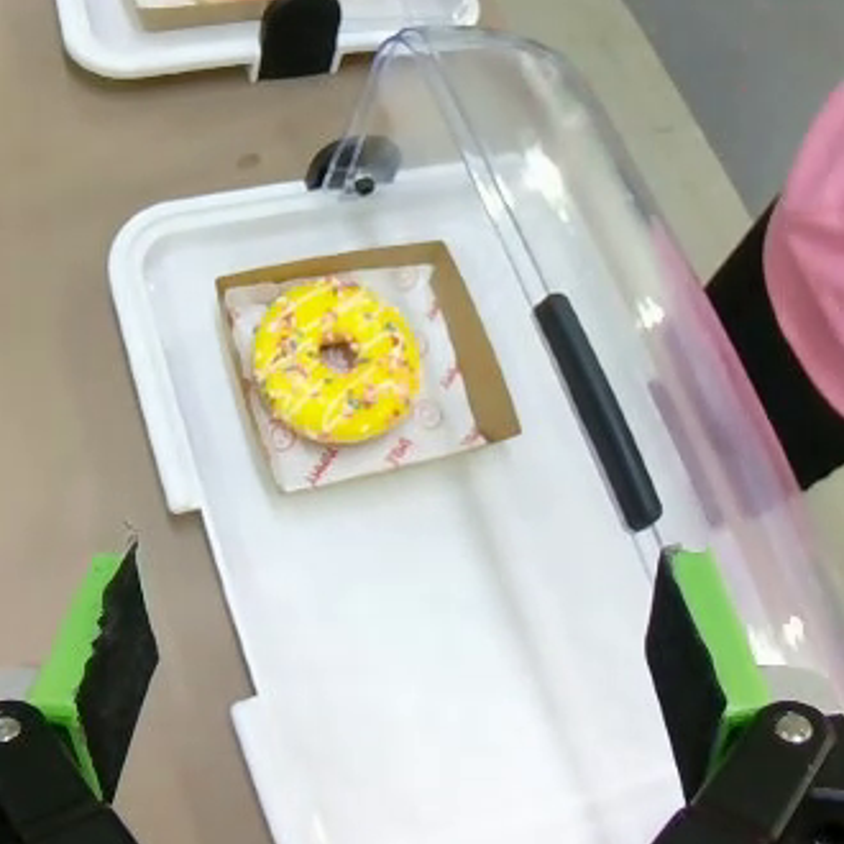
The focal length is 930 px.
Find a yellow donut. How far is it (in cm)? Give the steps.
Position in the image: (336, 354)
Opposite edges: (254, 361), (418, 361)
Size in pixels = 418 - 254 = 164 px
True size ≈ 9.0 cm
Distance = focal length * true size / size in pixels = 930 * 9.0 / 164 = 51.0 cm
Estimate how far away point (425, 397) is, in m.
0.525
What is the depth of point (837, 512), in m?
1.669
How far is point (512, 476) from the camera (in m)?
0.522
